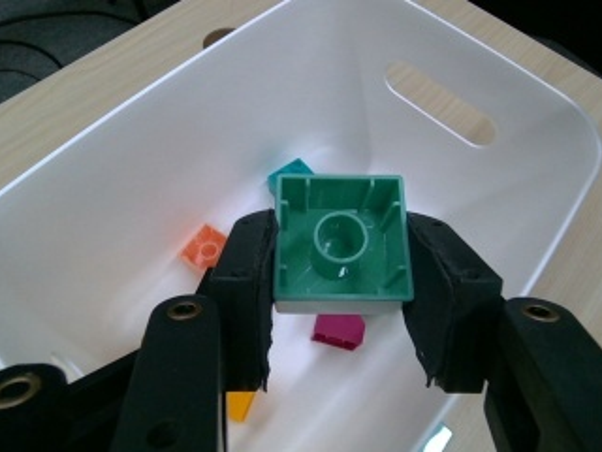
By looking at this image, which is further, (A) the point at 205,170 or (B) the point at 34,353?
(A) the point at 205,170

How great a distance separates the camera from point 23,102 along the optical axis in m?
0.368

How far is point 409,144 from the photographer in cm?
29.8

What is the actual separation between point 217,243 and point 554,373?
25.3 centimetres

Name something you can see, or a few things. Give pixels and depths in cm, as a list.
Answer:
- green brick (339, 242): 9.4 cm

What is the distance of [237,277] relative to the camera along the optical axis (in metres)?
0.071

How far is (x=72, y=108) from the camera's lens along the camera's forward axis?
0.368m

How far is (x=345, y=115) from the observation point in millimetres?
320

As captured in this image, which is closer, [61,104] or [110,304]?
[110,304]

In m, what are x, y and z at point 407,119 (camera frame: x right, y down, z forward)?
(0.075, -0.075, 0.285)

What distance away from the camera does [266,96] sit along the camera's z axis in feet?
0.875

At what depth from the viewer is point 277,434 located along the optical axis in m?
0.258

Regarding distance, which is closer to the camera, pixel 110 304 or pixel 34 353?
pixel 34 353

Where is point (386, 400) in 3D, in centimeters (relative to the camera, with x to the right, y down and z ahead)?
(5.7, 11.6, 27.0)

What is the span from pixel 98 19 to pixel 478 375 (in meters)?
1.555

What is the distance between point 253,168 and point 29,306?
0.174 metres

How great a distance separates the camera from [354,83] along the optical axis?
295mm

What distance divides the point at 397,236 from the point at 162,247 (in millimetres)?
226
